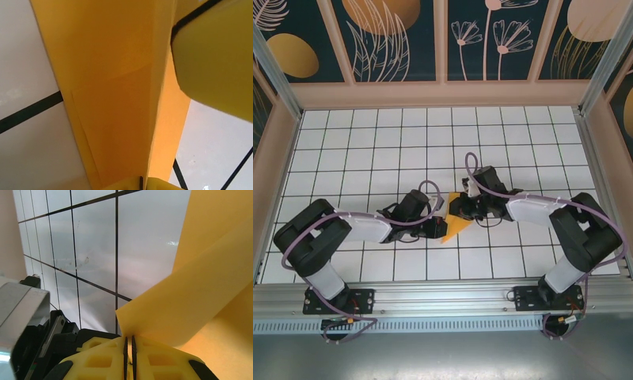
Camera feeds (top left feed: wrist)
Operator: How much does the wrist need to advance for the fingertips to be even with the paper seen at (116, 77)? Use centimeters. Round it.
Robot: 3 centimeters
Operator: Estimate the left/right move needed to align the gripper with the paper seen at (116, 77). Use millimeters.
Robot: left: 11 millimeters
